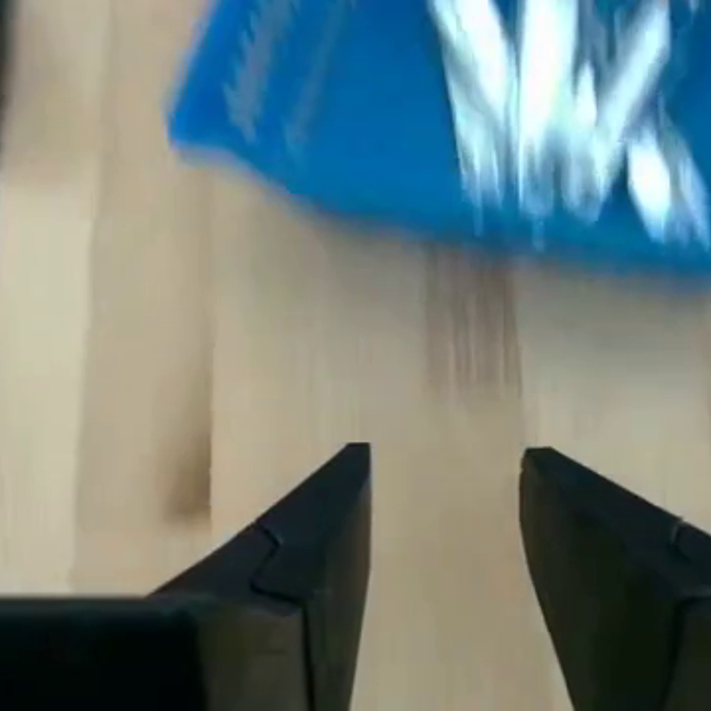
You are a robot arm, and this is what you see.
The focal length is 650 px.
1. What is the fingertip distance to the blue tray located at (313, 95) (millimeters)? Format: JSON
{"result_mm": 140}
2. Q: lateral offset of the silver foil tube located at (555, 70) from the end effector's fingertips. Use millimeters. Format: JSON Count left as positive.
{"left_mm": -39}
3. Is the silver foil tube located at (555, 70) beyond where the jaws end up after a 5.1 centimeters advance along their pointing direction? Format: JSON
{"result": true}
